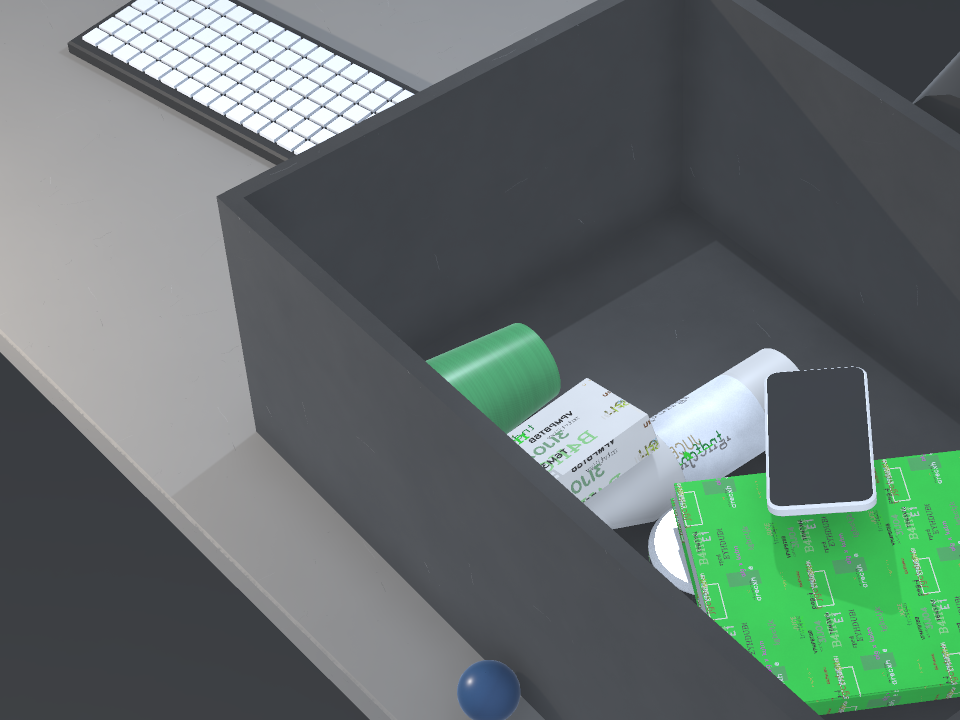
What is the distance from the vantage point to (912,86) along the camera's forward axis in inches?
119.15

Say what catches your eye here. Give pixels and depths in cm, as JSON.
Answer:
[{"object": "ball", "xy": [488, 691], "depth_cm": 144.8}, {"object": "box", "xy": [587, 438], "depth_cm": 152.5}]

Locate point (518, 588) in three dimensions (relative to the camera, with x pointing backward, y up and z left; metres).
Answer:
(-1.409, -0.137, -0.023)

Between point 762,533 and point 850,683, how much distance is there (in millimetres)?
116

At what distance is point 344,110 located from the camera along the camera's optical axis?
1.892m

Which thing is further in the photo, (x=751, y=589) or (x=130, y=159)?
(x=130, y=159)

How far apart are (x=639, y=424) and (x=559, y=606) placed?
0.191 meters

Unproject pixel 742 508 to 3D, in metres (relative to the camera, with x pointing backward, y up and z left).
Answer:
(-1.506, -0.095, -0.168)

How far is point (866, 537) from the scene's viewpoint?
4.916 ft

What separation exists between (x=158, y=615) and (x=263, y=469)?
0.869 metres

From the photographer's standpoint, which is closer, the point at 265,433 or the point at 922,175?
the point at 922,175

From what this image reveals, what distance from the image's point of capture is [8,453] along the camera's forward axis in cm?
264.3

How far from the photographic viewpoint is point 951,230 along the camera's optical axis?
155.1 cm

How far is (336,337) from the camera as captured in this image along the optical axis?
4.779 ft

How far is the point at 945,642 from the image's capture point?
1456 mm

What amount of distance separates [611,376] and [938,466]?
26.0 cm

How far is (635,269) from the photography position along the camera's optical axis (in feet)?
5.777

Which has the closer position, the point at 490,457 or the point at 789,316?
the point at 490,457
